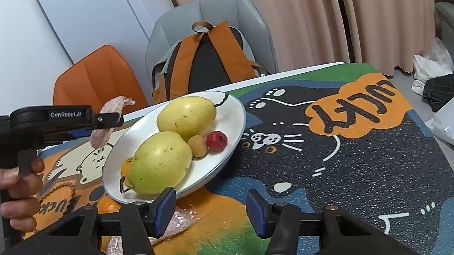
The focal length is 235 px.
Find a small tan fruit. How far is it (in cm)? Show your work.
Position in the image: (197, 146)
Edge pixels: (194, 135), (199, 158)
Apparent span = √((199 - 194)² + (158 - 135)²) = 24 px
Real span ≈ 2.8 cm
Depth = focal length · real span / apparent span = 235 · 2.8 / 24 = 27.4 cm
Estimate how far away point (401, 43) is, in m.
1.107
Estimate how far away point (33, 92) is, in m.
0.870
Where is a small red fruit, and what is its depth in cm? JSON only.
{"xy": [216, 140], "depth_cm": 27.4}
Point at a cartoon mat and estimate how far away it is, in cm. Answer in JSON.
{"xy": [344, 149], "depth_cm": 21.8}
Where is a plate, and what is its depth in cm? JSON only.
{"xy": [235, 118], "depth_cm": 28.9}
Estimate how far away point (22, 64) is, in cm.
81.2
